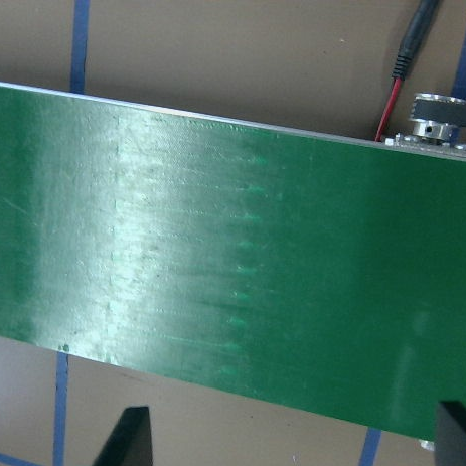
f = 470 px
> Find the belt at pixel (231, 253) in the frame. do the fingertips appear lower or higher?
In the frame, the fingertips appear lower than the belt at pixel (231, 253).
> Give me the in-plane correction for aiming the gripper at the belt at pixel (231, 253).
Adjust 2.5 cm to the left and 4.4 cm up.
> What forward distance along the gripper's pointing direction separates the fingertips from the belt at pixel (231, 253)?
Around 9.5 cm to go.
